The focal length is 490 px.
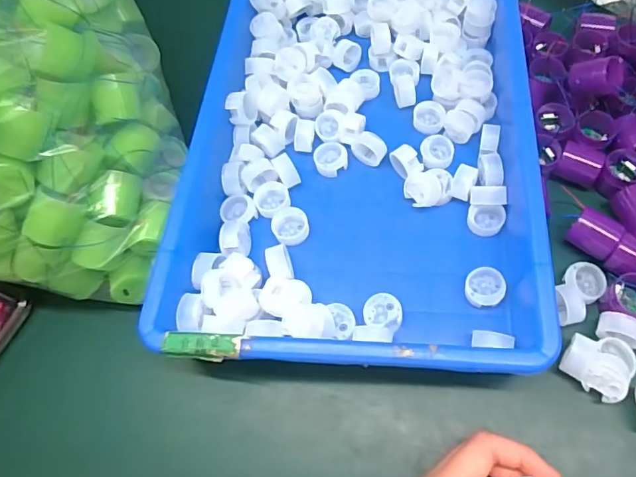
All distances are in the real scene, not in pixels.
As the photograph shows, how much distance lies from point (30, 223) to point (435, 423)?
27.8 centimetres

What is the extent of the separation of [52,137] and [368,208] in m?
0.216

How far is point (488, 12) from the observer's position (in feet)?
1.329

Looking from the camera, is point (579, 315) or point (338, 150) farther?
point (338, 150)

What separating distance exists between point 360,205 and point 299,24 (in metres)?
0.202

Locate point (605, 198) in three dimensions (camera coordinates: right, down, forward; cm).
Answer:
(22.2, -3.1, 35.6)

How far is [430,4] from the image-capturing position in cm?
42.4

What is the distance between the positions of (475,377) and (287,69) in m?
0.286

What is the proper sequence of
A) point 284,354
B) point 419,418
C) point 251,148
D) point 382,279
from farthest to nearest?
point 251,148, point 382,279, point 419,418, point 284,354

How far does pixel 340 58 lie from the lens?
0.433m

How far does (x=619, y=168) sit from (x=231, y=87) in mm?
316

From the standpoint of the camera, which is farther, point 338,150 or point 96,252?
point 338,150

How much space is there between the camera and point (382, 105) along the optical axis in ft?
1.384

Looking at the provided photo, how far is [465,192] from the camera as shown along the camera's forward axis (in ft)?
1.173

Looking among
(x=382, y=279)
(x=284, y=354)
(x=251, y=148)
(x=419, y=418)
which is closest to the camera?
(x=284, y=354)

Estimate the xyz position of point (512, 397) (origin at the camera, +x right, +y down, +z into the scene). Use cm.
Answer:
(12.8, 10.2, 31.9)

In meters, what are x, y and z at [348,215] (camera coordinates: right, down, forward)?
(0.026, -0.020, 0.387)

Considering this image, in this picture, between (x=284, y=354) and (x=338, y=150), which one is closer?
(x=284, y=354)

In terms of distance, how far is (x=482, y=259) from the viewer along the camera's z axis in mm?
354

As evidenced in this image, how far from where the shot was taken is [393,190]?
38.6cm

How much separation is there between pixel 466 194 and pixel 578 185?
9.2 centimetres

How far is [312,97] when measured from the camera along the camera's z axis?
41.8 centimetres

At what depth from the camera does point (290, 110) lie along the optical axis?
1.385 feet
